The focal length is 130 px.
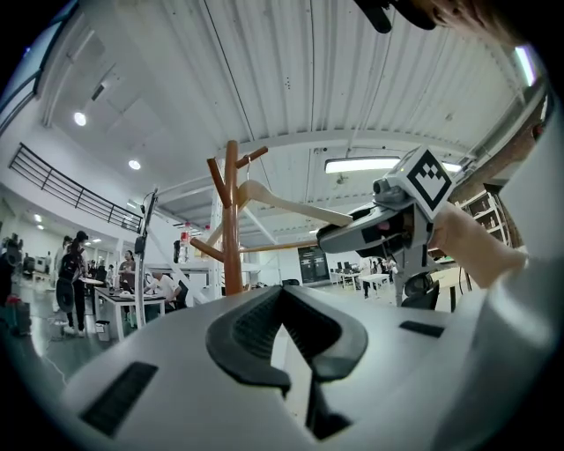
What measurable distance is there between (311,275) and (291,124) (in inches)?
179.33

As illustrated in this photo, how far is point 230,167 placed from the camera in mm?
312

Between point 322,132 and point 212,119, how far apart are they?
126.2 cm

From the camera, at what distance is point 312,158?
188.2cm

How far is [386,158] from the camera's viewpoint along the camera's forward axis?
1.461 m

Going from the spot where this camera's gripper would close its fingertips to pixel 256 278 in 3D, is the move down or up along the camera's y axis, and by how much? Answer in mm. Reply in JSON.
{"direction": "down", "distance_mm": 950}

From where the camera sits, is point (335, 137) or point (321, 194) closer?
point (335, 137)

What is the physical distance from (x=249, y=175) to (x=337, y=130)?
4.778 feet

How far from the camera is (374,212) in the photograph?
0.152m

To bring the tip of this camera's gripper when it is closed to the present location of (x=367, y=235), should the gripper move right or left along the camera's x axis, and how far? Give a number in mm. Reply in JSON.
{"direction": "right", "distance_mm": 93}

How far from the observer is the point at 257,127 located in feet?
4.322

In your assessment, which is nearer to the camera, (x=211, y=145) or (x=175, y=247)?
(x=175, y=247)

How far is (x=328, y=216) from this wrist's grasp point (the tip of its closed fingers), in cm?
12.0

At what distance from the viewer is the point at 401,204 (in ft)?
0.400

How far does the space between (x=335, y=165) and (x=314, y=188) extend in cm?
118.5

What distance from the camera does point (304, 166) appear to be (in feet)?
6.742

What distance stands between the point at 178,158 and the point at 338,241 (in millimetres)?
2138

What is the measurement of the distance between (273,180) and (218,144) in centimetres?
110.4

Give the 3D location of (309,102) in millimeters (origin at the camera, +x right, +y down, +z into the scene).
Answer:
(297, -1259, 1084)

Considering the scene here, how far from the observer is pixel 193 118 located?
1.014 metres

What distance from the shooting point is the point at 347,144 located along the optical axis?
1.424 metres

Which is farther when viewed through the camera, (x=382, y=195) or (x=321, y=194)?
(x=321, y=194)

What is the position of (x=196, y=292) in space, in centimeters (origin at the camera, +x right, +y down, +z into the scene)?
(-37.0, 30.2, 48.5)

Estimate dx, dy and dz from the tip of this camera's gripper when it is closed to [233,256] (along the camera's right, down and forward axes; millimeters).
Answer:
(-99, 9, 131)

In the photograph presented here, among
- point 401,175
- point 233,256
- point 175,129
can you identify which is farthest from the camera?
point 175,129

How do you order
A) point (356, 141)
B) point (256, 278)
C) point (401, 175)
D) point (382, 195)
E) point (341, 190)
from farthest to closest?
point (341, 190) → point (256, 278) → point (356, 141) → point (382, 195) → point (401, 175)

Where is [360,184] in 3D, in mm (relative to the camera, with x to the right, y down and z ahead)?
(1806, -890, 2695)
